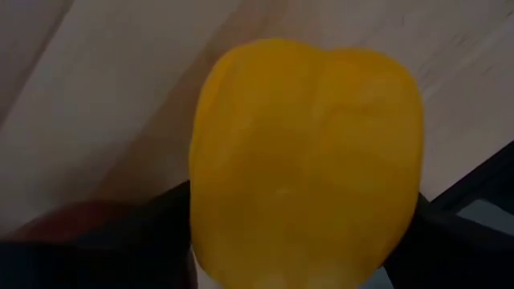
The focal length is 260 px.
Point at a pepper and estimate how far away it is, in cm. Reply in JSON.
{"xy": [305, 152], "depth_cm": 6.9}
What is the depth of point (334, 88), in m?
0.067
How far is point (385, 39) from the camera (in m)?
0.116
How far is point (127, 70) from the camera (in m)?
0.109
